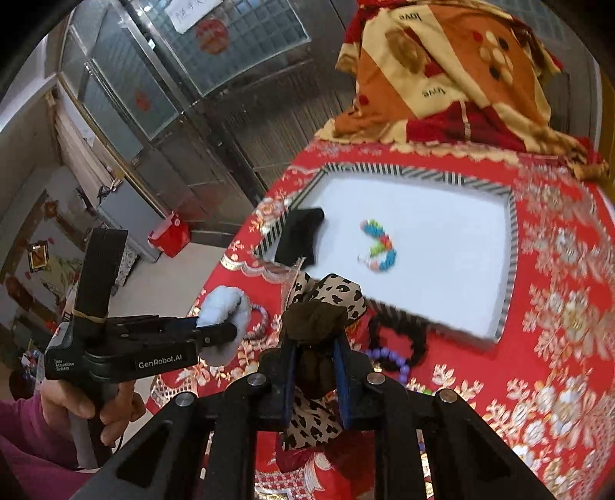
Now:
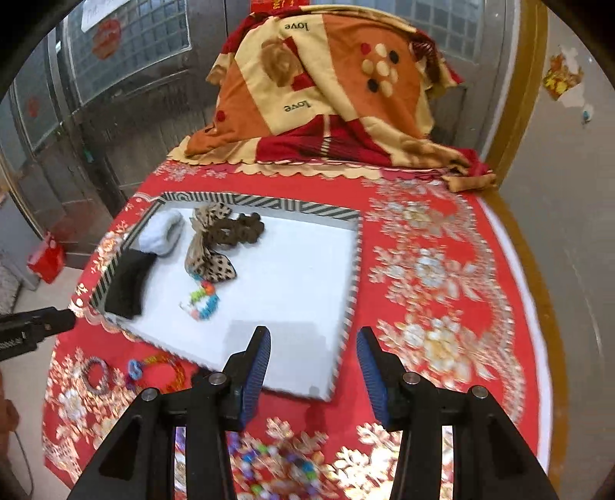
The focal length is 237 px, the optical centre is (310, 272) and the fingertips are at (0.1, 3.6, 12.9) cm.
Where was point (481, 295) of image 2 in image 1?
[604, 278]
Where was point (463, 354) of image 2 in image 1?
[589, 329]
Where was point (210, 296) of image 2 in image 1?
[388, 251]
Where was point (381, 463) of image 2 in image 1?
[517, 422]
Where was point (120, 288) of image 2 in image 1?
[290, 241]
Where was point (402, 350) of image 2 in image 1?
[546, 316]
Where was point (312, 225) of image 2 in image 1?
[467, 199]
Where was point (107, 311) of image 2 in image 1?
[276, 260]
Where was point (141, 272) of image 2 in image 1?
[311, 229]
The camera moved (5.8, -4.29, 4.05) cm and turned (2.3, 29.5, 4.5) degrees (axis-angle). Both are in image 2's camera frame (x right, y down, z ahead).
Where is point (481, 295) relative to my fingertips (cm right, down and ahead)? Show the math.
In image 1: (604, 278)
Lens distortion: too large to triangulate
Depth by eye ~ 26.2 cm
Right of the camera ~ 23.5 cm
Down from the camera ~ 3.2 cm
From the fingertips = (right, down, depth) - fingertips = (23.5, 3.2, 26.2) - (0.1, 3.6, 12.9) = (23.4, -0.4, 13.3) cm
If I closed now, would that point be between the fingertips? no
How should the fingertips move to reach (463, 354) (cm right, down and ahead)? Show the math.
In image 1: (589, 329)
Lens distortion: too large to triangulate
Depth by eye ~ 22.0 cm
Right of the camera ~ 17.7 cm
Down from the camera ~ 9.4 cm
From the fingertips = (right, down, depth) - fingertips = (17.7, 9.4, 22.0) - (0.1, 3.6, 12.9) = (17.6, 5.8, 9.1) cm
If I closed now, would that point be between the fingertips? no
